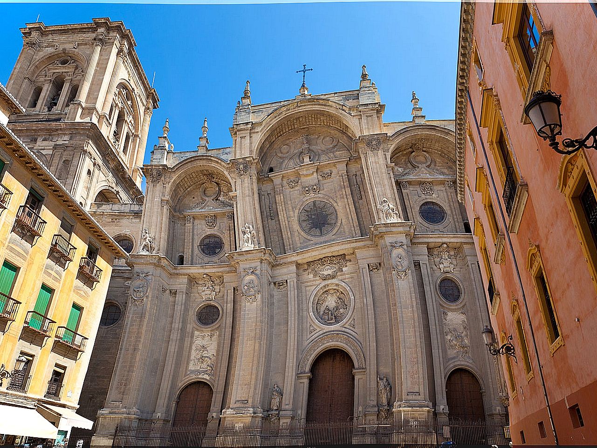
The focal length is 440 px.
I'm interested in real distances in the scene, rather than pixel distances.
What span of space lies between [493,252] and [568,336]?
6.02 m

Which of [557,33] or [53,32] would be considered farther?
[53,32]

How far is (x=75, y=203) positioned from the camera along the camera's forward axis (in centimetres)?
1916

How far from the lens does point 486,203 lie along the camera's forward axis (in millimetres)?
13150

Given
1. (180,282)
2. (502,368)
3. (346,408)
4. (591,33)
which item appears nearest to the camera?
(591,33)

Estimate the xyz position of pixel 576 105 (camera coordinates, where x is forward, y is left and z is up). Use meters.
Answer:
(5.98, -3.76, 1.60)

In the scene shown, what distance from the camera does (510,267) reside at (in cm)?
1159

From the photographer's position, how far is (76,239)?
1977cm

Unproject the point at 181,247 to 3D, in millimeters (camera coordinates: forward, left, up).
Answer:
(32246, 8433, -1686)

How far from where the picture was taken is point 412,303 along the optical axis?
23350mm

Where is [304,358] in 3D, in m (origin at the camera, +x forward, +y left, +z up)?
(25.26, -0.32, -7.65)

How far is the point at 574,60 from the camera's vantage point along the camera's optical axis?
596 centimetres

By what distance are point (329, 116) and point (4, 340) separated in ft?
79.0

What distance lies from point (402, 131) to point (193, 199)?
16.3 meters

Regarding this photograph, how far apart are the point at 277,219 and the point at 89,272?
13845mm

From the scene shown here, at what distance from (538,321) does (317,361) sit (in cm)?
1784

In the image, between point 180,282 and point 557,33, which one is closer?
point 557,33

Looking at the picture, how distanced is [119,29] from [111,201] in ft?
61.5

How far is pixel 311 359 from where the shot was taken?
25183mm

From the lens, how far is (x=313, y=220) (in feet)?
99.6

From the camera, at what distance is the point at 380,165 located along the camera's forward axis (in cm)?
2815

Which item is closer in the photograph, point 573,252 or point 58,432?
point 573,252

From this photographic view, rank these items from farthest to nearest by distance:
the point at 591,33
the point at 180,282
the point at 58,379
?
1. the point at 180,282
2. the point at 58,379
3. the point at 591,33
